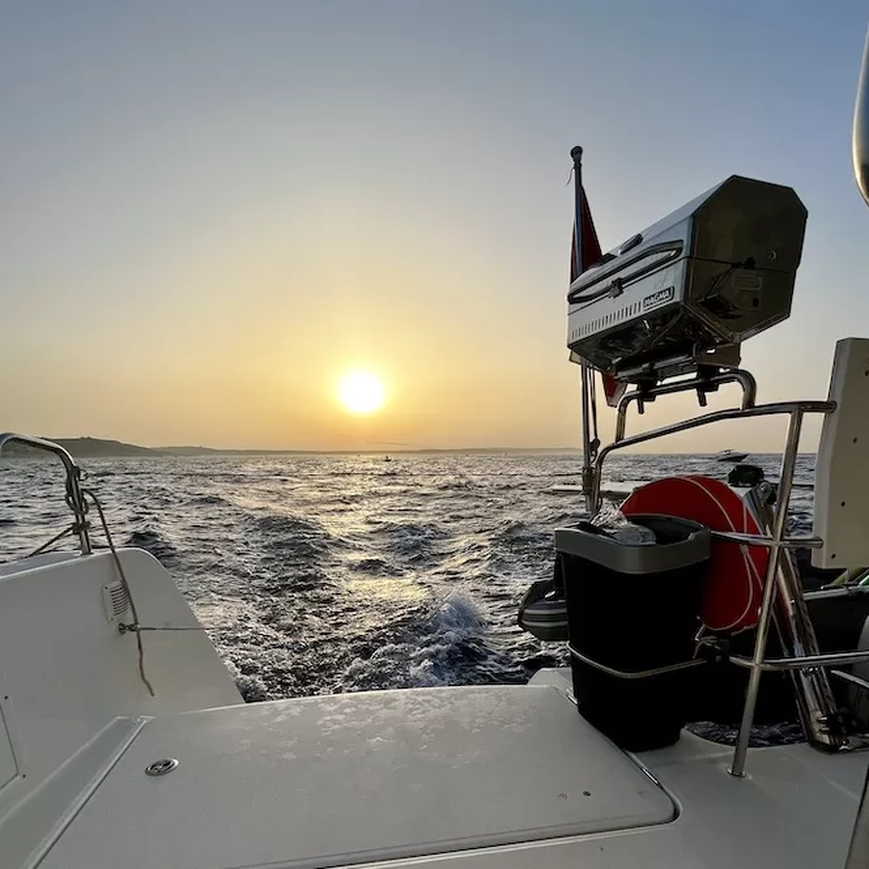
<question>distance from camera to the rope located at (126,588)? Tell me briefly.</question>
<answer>Maybe 151 cm.</answer>
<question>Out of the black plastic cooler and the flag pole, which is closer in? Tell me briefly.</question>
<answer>The black plastic cooler sits closer.</answer>
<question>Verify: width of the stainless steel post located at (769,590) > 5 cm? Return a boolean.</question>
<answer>false</answer>
